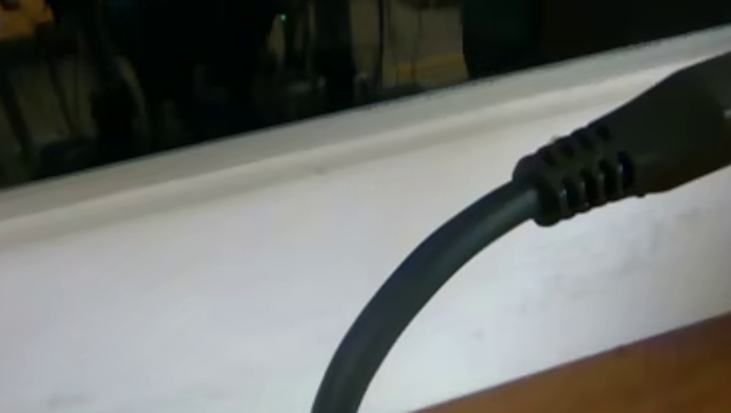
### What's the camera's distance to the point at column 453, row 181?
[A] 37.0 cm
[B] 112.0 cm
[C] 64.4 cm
C

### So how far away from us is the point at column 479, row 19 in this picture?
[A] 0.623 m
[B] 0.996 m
A

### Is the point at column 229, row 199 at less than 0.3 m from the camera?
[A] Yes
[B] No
B

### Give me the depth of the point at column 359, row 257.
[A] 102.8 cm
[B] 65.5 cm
B

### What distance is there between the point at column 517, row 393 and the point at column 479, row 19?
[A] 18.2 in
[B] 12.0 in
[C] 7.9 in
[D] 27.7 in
A

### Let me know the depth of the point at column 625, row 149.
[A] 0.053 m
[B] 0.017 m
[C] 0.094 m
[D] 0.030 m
C

